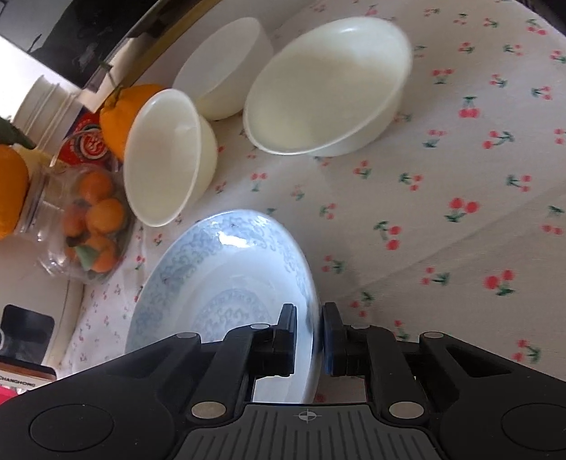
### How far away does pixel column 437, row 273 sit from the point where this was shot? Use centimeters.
15.0

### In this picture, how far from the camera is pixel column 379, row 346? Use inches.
3.3

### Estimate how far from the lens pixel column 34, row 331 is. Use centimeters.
32.9

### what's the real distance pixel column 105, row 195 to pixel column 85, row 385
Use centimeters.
31.1

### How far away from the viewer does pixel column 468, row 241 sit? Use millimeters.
146

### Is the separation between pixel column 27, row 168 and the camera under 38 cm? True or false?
True

